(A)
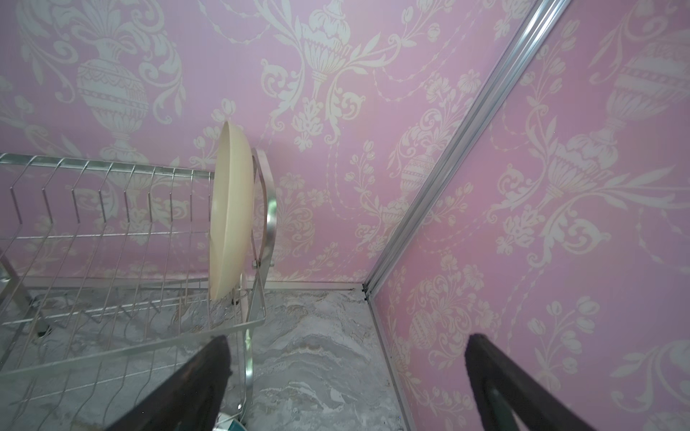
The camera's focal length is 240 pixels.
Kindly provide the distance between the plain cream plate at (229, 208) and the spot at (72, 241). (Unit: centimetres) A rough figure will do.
50
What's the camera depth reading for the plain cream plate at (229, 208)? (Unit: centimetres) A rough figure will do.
21
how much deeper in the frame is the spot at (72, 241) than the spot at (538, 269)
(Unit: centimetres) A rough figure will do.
8
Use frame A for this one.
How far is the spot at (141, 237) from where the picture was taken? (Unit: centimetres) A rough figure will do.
50
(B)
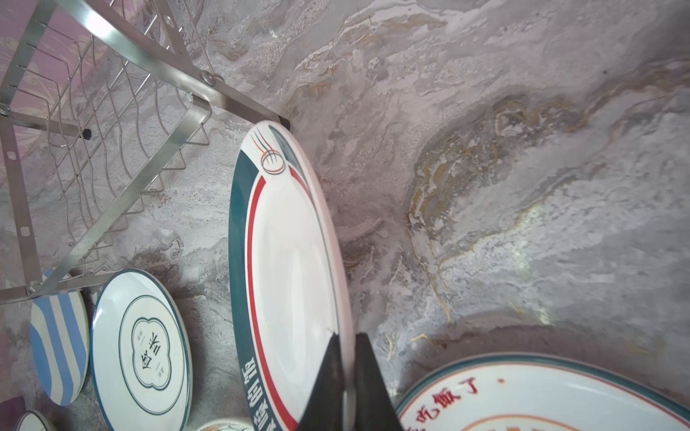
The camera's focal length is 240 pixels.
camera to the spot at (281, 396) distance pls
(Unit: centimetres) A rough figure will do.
16
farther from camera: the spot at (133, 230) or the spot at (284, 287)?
spot at (133, 230)
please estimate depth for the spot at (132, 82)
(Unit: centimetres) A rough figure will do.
34
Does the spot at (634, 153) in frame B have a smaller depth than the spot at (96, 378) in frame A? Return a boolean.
True
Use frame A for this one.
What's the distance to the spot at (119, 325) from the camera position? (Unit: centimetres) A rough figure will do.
48
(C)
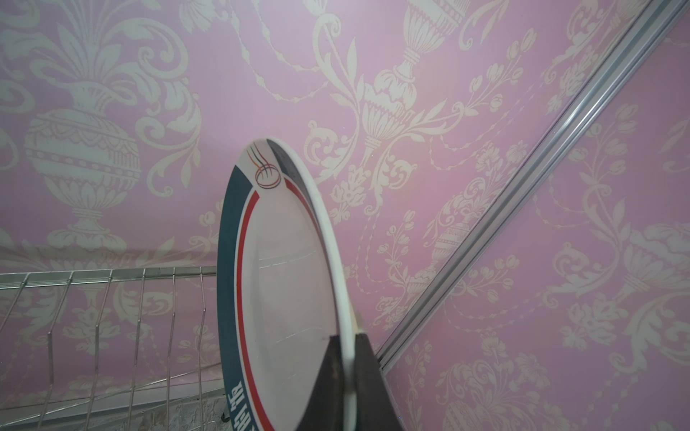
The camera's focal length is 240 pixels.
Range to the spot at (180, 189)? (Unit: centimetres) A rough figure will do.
28
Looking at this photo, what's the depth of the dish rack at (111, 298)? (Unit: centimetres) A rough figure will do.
32
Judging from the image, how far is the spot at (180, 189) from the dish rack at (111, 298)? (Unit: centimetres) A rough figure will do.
18
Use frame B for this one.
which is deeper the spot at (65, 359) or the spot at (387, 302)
spot at (65, 359)
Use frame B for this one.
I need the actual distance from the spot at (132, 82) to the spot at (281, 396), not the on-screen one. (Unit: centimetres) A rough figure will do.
42
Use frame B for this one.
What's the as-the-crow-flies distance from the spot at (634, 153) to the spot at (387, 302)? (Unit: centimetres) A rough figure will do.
17
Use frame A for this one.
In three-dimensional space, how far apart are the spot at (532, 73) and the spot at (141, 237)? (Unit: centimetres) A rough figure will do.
81
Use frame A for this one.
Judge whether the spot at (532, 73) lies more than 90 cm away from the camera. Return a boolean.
False
